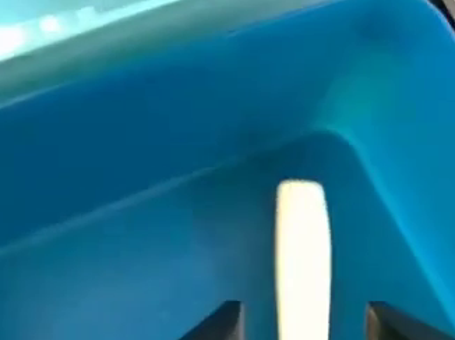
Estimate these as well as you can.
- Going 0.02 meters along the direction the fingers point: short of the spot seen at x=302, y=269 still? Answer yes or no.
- yes
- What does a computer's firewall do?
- A firewall filters network traffic to block unwanted connections.
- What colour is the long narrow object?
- The long narrow object is a pale cream colour.
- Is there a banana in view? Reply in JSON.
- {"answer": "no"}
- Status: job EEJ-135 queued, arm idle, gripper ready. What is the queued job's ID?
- The queued job's ID is EEJ-135.
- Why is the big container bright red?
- It's blue, not red.
